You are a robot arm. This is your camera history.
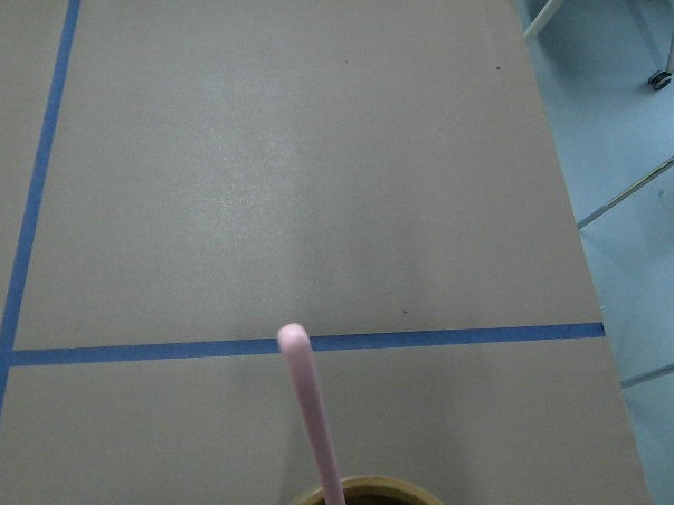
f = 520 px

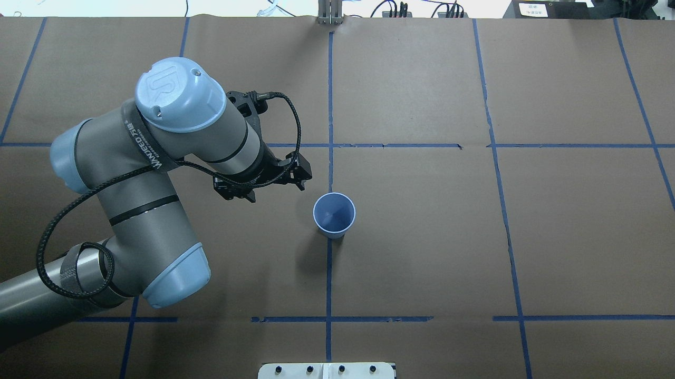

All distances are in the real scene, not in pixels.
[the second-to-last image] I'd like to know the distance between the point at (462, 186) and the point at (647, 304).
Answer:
117.0 centimeters
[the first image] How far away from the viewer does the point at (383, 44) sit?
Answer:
45.5 centimeters
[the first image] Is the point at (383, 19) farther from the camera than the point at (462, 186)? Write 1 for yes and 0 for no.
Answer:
1
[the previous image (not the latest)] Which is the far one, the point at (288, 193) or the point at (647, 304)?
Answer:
The point at (647, 304)
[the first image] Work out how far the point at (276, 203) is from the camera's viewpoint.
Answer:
38.5 centimeters
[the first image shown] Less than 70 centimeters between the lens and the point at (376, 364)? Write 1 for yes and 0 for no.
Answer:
1
